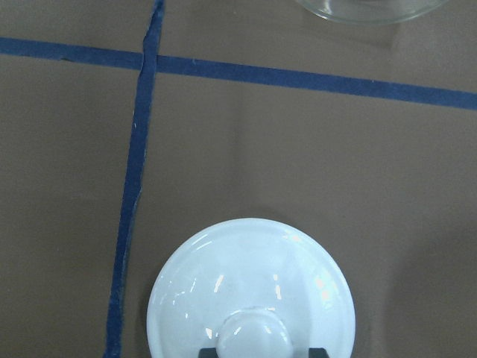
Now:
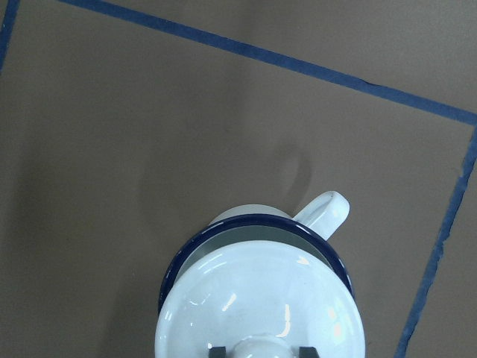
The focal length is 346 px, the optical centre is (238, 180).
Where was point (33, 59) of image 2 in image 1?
[192, 168]
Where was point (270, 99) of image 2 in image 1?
out of view
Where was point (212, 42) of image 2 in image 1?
[450, 100]
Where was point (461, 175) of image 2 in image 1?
out of view
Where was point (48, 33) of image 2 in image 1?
[210, 126]
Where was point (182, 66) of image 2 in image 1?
[415, 140]
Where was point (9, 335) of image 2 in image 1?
out of view
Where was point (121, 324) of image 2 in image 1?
out of view
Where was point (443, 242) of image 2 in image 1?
out of view
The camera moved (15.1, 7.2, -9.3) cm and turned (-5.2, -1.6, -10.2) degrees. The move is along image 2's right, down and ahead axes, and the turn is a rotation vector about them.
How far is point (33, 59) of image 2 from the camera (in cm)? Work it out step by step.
Same point in image 1: (192, 168)
Lens distortion: small
Without the rotation = (192, 168) rotated by (5.2, 1.6, 10.2) degrees = (207, 129)
Disparity in x = 207 − 33 = 174 px
Pixels from centre = 207 − 238 = -31 px
Depth = (focal length × move right − pixels from centre × move ahead) ÷ disparity = (346 × 15.1 − (-31) × (-9.3)) ÷ 174 = (5224.6 − 288.3) ÷ 174 = 4936.3 ÷ 174 = 28.4 cm
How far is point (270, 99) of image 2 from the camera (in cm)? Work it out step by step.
Same point in image 1: out of view, so can't triangulate
Depth by eye ≈ 27.9 cm
